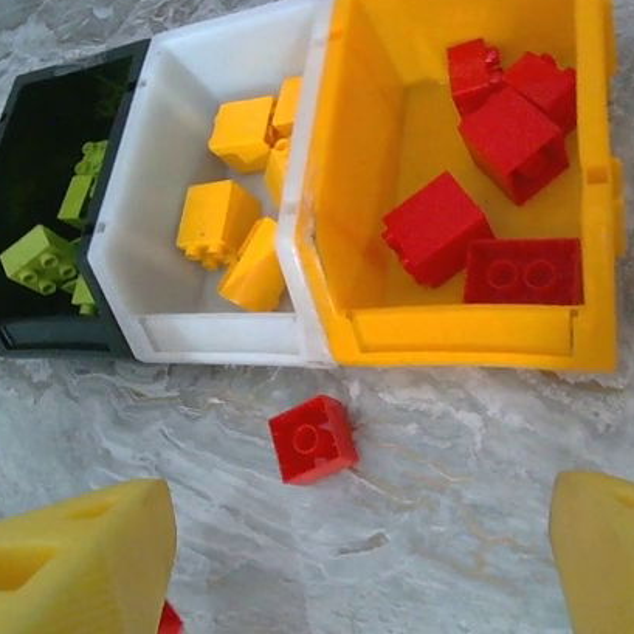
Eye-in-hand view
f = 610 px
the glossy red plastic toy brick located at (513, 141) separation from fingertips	22 cm
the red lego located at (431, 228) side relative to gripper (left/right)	Right
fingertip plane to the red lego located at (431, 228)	19 cm
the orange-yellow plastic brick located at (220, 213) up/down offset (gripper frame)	Down: 4 cm
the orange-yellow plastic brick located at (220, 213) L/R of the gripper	Left
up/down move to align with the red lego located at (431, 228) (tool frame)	Down: 3 cm
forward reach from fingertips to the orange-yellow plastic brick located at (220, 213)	25 cm
